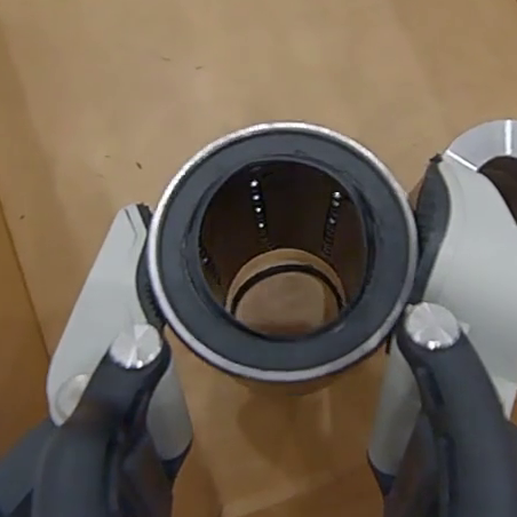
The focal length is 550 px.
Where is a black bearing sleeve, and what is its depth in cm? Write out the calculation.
Location: (390, 247)
Endpoints: (229, 373), (336, 133)
Size in pixels = √((336 − 229)² + (373 − 133)²) = 263 px
Physical size ≈ 5.2 cm
Distance from the camera = focal length × physical size ÷ size in pixels = 550 × 5.2 ÷ 263 = 10.9 cm
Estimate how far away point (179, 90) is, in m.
0.198
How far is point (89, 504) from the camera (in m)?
0.066
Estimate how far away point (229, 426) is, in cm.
17.7
